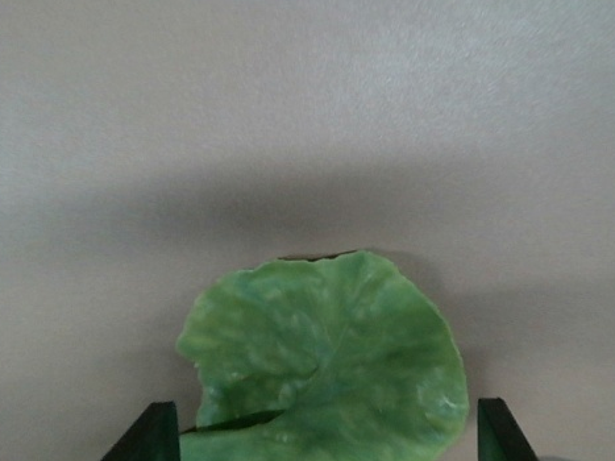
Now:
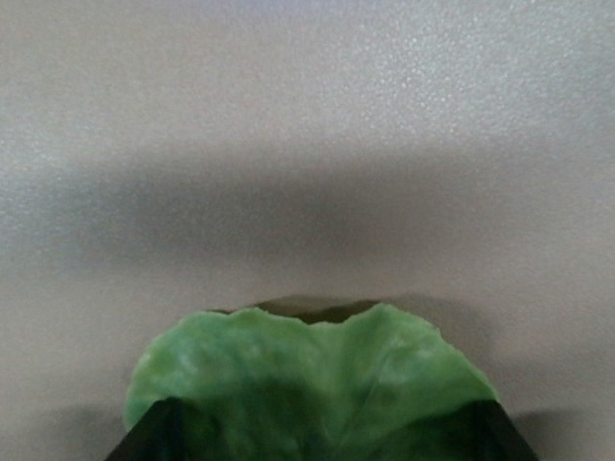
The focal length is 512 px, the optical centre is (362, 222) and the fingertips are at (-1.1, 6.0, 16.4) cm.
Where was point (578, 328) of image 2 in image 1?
[513, 274]
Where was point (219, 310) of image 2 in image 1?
[250, 264]
